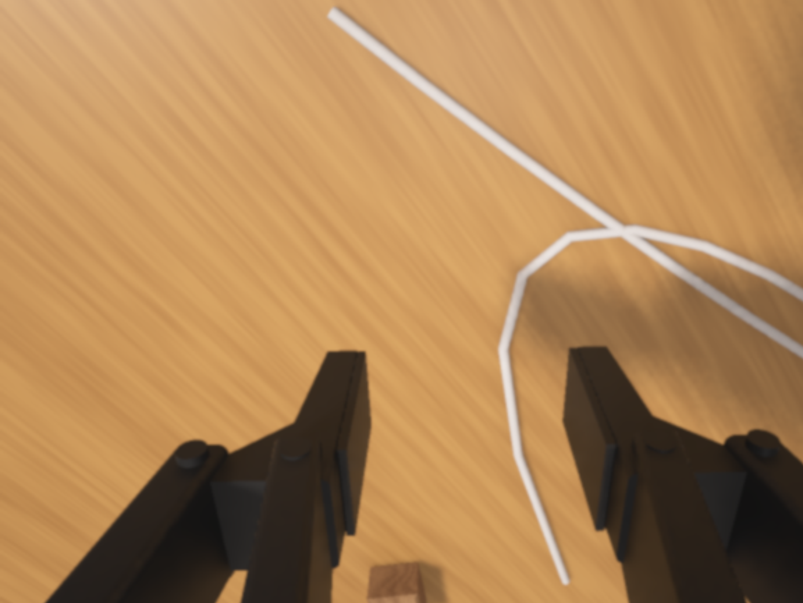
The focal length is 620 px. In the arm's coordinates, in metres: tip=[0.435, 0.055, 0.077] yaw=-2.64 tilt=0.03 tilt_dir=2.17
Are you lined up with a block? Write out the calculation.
Block: at (397, 599)
Going straight down, the gripper lands at: (454, 239)
Offset right in the picture ≈ -0.024 m
Offset up in the picture ≈ -0.146 m
Picture right, in the arm's axes = (cos(yaw), sin(yaw)) = (cos(-2.64), sin(-2.64)) = (-0.877, -0.481)
Picture up, in the arm's axes = (-sin(yaw), cos(yaw)) = (0.481, -0.877)
Move = offset right × picture right + offset up × picture up = -0.024 × (-0.877, -0.481) + (-0.146) × (0.481, -0.877) = (-0.049, 0.140) m
Goal = tip + move = (0.435, 0.055) + (-0.049, 0.140) = (0.386, 0.195) m
Length of the move = √((-0.049)² + 0.140²) = 0.148 m
Lined up (within 0.02 m)? 0.148 ≥ 0.02, so no
